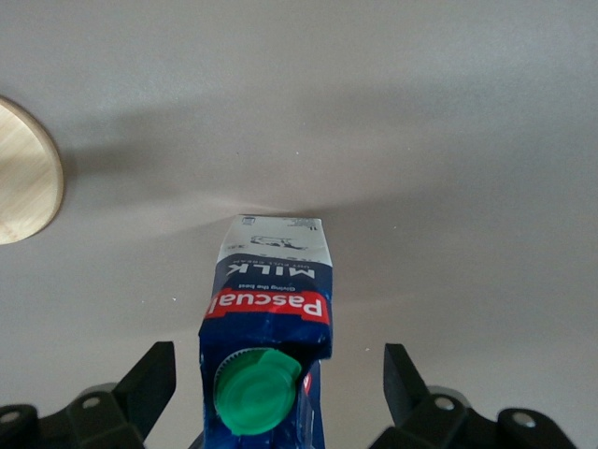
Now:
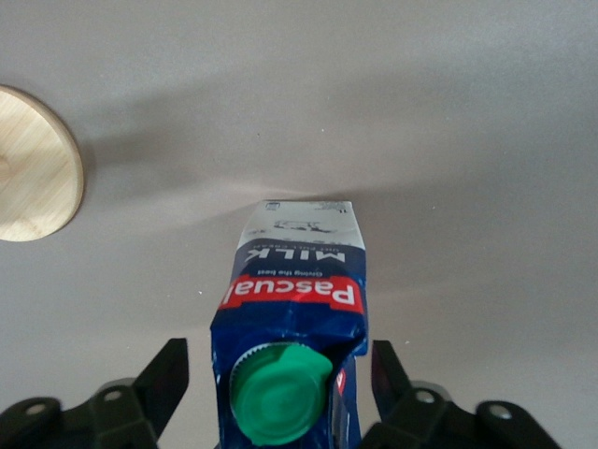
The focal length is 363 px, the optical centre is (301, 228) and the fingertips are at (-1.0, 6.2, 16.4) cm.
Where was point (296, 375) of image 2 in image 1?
[271, 375]
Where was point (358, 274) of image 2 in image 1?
[325, 289]
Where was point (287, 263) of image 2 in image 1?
[264, 278]
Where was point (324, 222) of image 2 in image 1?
[296, 238]
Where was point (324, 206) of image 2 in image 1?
[296, 222]
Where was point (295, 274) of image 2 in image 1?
[272, 288]
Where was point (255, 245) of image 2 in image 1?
[235, 260]
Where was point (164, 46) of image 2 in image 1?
[152, 66]
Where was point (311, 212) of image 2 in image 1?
[284, 229]
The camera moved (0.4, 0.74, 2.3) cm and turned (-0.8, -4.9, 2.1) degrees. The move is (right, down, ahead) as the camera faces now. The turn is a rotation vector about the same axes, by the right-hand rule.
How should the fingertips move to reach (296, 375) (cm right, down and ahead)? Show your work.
Match in image 1: (271, 375)
Lens distortion: small
Without the rotation = (271, 375) rotated by (0.8, 4.9, -2.1) degrees = (307, 369)
Parallax in x = 307 - 296 = 11 px
Pixels from centre = 307 - 301 = 6 px
Depth = (focal length * move right - pixels from centre * move ahead) / parallax = (363 * 0.4 - 6 * 2.3) / 11 = (145.2 - 13.8) / 11 = 131.4 / 11 = 11.9 cm
Right of the camera = (x - centre x) * depth / focal length = (296 - 301) * 11.9 / 363 = -0.2 cm
Down from the camera = (y - centre y) * depth / focal length = (375 - 228) * 11.9 / 363 = 4.8 cm
Offset = (right, down, depth) - fingertips = (-0.2, 4.8, 11.9) - (-1.0, 6.2, 16.4) = (0.8, -1.4, -4.5) cm
Between the fingers? maybe
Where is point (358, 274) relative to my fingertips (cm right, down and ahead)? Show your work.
Match in image 1: (325, 289)
Lens distortion: small
Without the rotation = (325, 289) rotated by (0.8, 4.9, -2.1) degrees = (358, 283)
Parallax in y = 283 - 274 = 9 px, too small to triangulate
Estimated depth ≈ 15.9 cm
Right of the camera = (x - centre x) * depth / focal length = (358 - 301) * 15.9 / 363 = 2.5 cm
Down from the camera = (y - centre y) * depth / focal length = (274 - 228) * 15.9 / 363 = 2.0 cm
Offset = (right, down, depth) - fingertips = (2.5, 2.0, 15.9) - (-1.0, 6.2, 16.4) = (3.5, -4.2, -0.5) cm
Between the fingers? no
